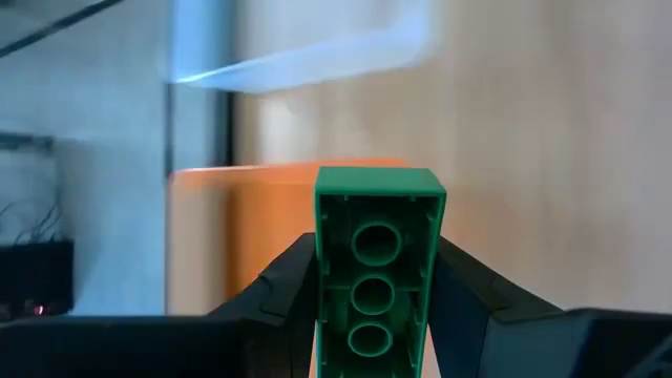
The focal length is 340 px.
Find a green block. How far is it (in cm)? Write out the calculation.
Location: (378, 275)
Edges: (319, 272), (432, 272)
Apparent size = 432 - 319 = 113 px
Real size ≈ 2.9 cm
Distance from the camera = focal length * real size / apparent size = 340 * 2.9 / 113 = 8.7 cm
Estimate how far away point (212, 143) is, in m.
0.295
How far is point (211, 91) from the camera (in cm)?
29.3
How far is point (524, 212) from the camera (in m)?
0.192
